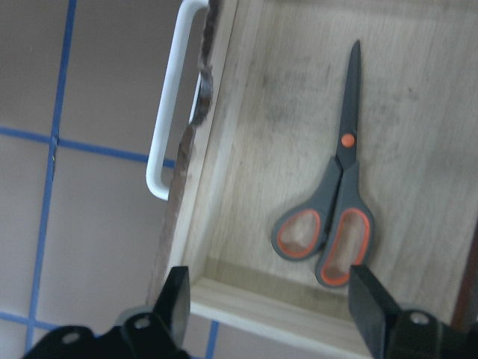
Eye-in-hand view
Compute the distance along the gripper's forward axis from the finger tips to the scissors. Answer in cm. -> Something like 10.9 centimetres.
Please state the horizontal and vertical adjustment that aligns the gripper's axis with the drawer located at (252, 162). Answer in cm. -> It's 0.3 centimetres to the left and 5.8 centimetres up.
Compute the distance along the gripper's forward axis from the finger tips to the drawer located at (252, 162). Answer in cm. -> Something like 13.9 centimetres.
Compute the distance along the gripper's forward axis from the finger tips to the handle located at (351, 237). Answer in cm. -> Something like 11.0 centimetres.
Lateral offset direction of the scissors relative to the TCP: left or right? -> Hmm, right.
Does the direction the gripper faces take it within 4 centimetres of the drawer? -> no
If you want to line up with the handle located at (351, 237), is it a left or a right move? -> Looks like right.
